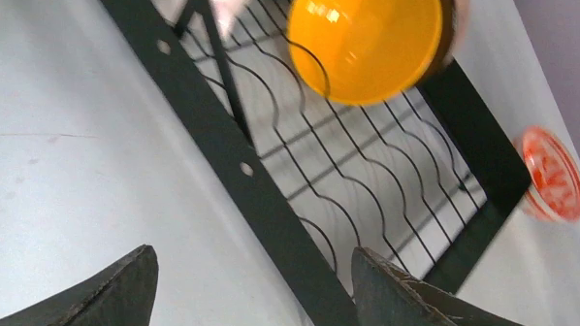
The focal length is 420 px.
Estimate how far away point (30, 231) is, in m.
0.247
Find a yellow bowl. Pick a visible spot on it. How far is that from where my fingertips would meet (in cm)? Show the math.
Where the fingertips would meet: at (251, 257), depth ≈ 14.9 cm
Yellow bowl: at (365, 16), depth ≈ 35.4 cm
Forward = object depth - fingertip depth = 35.4 - 14.9 = 20.5 cm
Right of the fingertips ≈ 9.4 cm
Down from the fingertips ≈ -18.1 cm
Straight-line distance = sqrt(forward^2 + right^2 + down^2) = sqrt(20.5^2 + 9.4^2 + (-18.1)^2) = 28.9 cm
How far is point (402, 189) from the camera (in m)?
0.383
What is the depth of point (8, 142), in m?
0.257
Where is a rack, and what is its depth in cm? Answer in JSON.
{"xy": [393, 177], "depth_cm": 38.3}
